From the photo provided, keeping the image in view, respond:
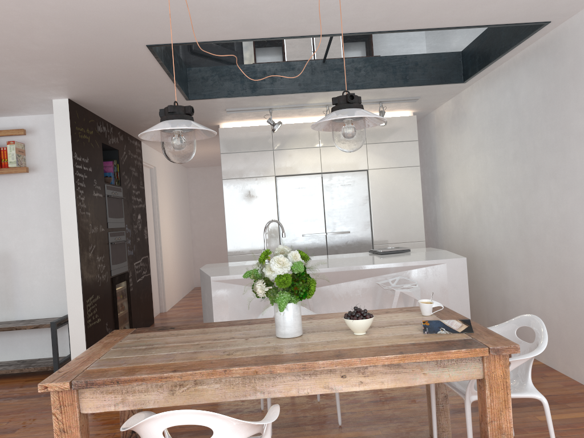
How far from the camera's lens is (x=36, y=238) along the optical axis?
5.02 metres

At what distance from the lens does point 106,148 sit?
18.7ft

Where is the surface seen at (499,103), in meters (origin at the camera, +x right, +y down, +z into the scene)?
(1.84, -1.02, 4.49)

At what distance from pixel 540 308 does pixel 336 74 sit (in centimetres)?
274

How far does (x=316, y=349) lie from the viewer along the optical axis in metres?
2.17

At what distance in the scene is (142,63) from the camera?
3.69m

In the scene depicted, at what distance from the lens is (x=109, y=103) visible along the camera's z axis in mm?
4773

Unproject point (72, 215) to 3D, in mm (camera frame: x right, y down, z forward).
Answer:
(-1952, -28, 4501)

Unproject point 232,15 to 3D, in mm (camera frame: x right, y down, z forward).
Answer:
(-344, -1186, 2949)

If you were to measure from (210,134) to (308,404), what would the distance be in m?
2.05

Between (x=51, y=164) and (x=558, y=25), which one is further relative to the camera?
(x=51, y=164)

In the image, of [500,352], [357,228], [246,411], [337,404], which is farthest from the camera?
[357,228]

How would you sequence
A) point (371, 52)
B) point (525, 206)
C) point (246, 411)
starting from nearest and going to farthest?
point (246, 411)
point (525, 206)
point (371, 52)

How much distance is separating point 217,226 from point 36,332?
5.78 m

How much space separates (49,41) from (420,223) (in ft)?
14.6

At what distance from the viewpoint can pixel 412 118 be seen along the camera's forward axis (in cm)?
614

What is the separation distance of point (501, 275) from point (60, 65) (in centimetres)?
409

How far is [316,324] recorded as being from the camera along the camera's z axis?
2.66 meters

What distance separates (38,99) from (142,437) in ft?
12.1

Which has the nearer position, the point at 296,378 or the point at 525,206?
the point at 296,378

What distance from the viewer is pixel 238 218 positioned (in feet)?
19.9

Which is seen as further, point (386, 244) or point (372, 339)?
point (386, 244)

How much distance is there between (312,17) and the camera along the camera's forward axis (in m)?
3.07
